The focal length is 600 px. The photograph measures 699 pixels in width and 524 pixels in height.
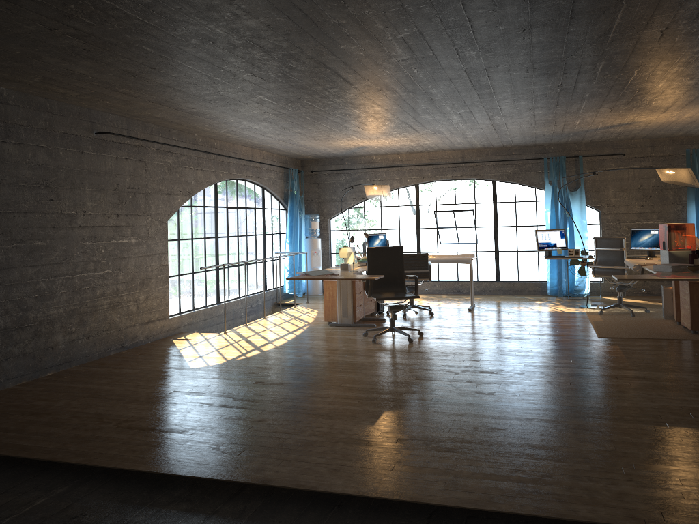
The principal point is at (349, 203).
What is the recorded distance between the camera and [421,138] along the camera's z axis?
894 centimetres

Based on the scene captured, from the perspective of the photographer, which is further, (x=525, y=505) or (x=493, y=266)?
(x=493, y=266)

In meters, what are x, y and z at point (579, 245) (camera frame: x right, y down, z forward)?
(3.74, 0.68, 9.80)

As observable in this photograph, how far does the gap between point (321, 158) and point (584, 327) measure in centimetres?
583

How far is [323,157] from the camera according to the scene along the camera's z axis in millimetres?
11169

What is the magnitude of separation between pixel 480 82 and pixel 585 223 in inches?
208

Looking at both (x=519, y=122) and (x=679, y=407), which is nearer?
(x=679, y=407)

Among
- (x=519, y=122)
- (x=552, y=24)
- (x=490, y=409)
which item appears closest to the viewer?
(x=552, y=24)

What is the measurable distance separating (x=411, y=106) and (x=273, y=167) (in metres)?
4.33

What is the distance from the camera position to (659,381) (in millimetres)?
4686

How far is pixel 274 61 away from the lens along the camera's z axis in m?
4.48

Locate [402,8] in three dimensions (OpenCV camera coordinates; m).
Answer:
(0.30, -1.12, 3.45)

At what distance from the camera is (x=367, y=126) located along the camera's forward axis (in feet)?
25.1

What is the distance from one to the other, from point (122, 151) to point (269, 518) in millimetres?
4697

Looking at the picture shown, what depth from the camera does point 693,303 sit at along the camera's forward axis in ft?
21.1

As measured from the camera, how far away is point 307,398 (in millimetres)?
4488

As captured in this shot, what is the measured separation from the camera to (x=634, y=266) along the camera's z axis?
6.68 metres

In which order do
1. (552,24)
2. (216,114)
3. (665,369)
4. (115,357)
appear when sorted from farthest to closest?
(216,114) > (115,357) > (665,369) > (552,24)

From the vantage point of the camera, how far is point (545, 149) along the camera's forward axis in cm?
1012

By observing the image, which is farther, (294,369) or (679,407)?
(294,369)

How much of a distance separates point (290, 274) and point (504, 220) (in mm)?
13225

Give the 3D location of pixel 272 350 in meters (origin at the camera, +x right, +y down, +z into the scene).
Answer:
(-0.79, 1.52, 6.24)

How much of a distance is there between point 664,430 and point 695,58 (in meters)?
2.87
